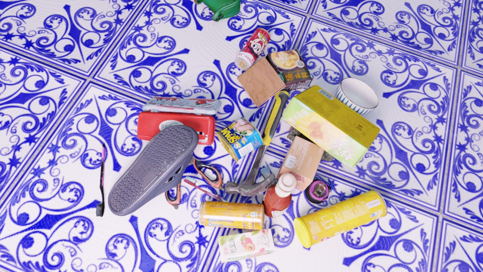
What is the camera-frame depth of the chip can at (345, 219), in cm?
81.7
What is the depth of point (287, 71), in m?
0.976
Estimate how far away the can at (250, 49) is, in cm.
102.1
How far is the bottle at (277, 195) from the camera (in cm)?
75.8
